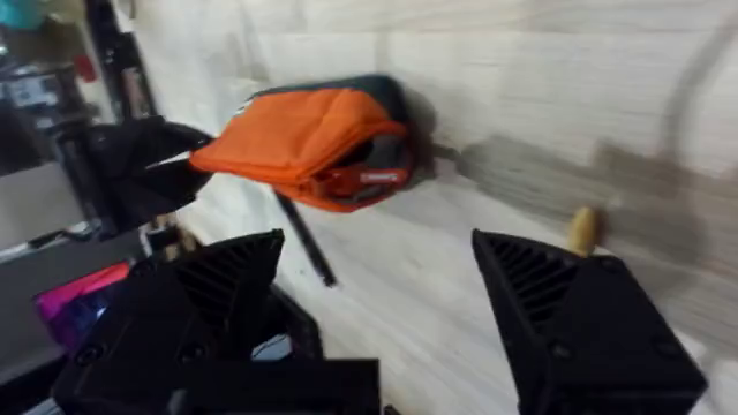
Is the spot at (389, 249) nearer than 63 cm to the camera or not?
yes

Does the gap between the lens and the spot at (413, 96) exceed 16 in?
no

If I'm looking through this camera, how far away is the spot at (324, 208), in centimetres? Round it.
Maybe 26 cm.

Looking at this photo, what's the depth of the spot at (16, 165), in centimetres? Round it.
That's 35 cm.

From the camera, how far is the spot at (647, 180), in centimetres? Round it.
Roughly 18 cm from the viewpoint.

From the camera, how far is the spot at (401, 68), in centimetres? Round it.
I'd estimate 27 cm.

